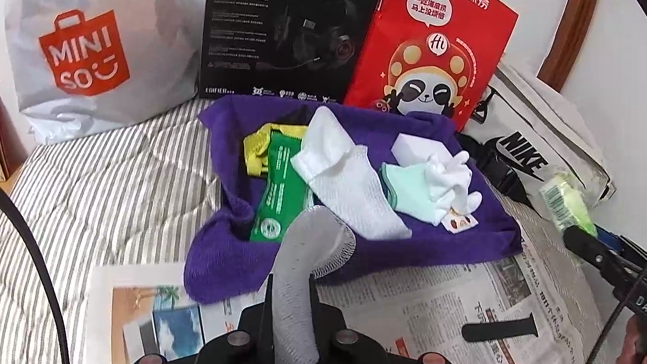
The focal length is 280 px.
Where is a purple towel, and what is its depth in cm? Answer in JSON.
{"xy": [225, 265], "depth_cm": 18.6}
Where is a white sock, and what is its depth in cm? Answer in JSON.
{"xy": [335, 168], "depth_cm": 25.6}
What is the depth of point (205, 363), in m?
0.064
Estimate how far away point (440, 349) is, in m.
0.196
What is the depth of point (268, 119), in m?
0.313
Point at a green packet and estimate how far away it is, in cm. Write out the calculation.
Position in the image: (287, 195)
Endpoints: (266, 186), (311, 196)
Apparent size = √((311 − 266)² + (196 − 186)²) = 46 px
Actual size ≈ 4.1 cm
Distance from the camera = focal length × actual size / apparent size = 280 × 4.1 / 46 = 25.0 cm
